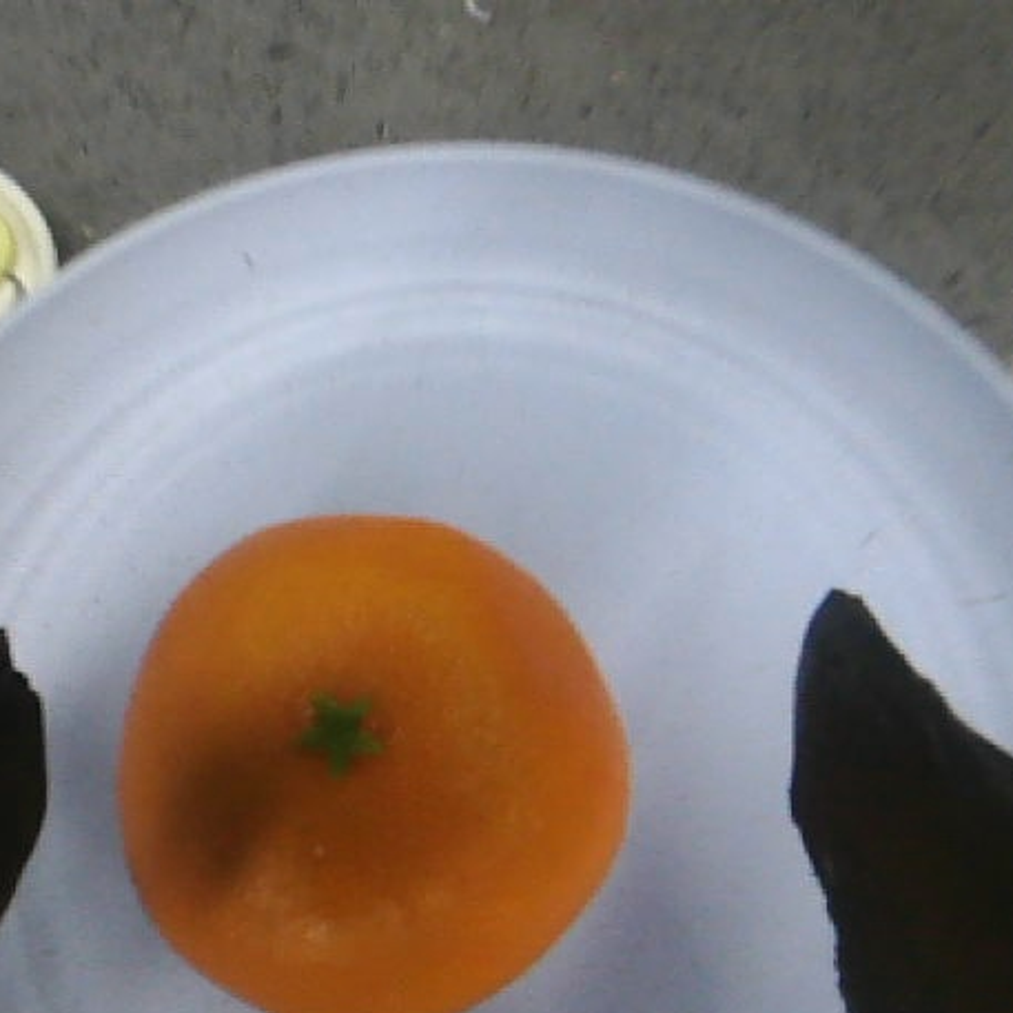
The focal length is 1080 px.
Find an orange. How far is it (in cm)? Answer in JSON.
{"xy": [377, 776], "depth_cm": 13.4}
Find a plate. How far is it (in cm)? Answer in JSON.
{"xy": [604, 364], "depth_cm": 22.2}
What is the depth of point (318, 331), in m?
0.219
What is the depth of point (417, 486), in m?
0.219
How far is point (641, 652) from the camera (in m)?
0.205
